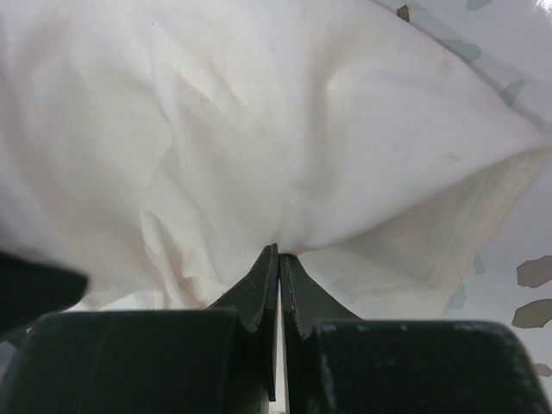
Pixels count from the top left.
[request] Where along the depth axis is point (199, 250), counting from the camera?
[reply] 186mm
[request] Where along the depth axis is point (397, 274), counting from the camera?
[reply] 151mm
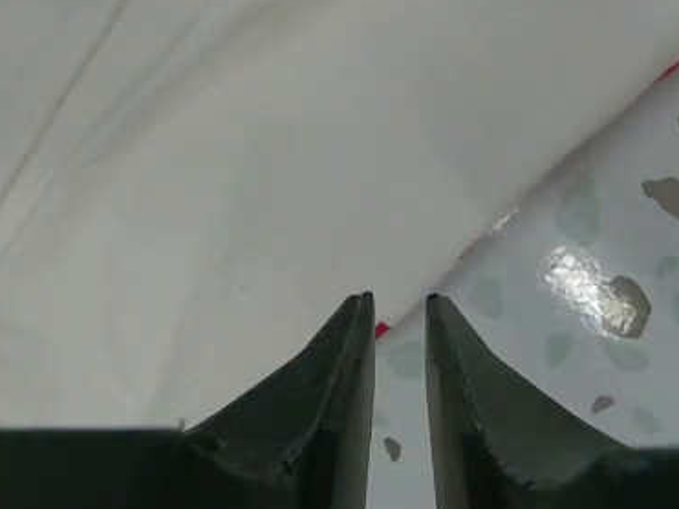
[request] Where along the depth axis is point (390, 196), counting from the camera?
[reply] 221mm
[request] Where along the depth axis is point (555, 209), counting from the camera?
[reply] 206mm
